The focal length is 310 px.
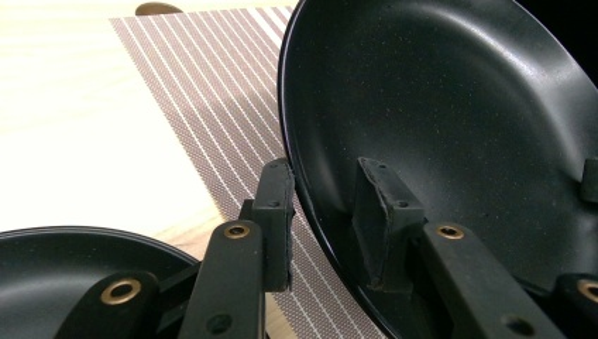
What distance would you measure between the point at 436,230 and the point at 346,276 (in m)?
0.033

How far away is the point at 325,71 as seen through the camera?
146 mm

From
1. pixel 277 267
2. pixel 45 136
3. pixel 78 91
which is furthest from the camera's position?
pixel 78 91

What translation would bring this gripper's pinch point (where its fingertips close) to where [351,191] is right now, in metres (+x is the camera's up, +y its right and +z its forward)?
(-0.001, 0.011, 0.009)

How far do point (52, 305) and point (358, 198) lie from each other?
0.158m

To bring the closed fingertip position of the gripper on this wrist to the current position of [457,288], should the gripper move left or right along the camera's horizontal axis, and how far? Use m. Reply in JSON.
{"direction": "right", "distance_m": 0.018}

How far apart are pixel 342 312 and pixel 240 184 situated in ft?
0.384

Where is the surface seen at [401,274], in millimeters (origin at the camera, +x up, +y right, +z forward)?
(-27, 26, 78)

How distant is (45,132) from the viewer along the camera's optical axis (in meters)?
0.207

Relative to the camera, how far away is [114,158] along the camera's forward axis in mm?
213

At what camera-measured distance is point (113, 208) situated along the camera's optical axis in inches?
7.67

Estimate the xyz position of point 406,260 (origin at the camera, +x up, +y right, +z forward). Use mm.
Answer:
(-23, 27, 77)

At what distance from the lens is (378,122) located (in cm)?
16.0

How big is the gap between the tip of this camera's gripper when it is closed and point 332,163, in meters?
0.016

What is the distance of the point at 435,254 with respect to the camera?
0.063m

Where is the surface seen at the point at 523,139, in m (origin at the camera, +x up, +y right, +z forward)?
(0.018, 0.135, 0.182)

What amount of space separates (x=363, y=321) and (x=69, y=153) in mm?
230

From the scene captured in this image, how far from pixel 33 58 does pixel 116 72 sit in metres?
0.056

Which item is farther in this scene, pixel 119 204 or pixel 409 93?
pixel 119 204

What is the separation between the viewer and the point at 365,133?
15.1 centimetres

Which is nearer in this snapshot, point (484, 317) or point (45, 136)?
point (484, 317)

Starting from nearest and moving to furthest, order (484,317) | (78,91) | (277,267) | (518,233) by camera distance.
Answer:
(484,317) < (277,267) < (518,233) < (78,91)

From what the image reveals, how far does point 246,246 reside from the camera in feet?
0.214

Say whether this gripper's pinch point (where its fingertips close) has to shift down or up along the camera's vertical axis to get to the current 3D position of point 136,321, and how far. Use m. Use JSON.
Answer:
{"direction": "down", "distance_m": 0.017}

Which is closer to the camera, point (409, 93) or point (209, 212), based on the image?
point (409, 93)

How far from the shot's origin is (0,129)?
19.8 centimetres

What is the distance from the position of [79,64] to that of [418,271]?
0.952 feet
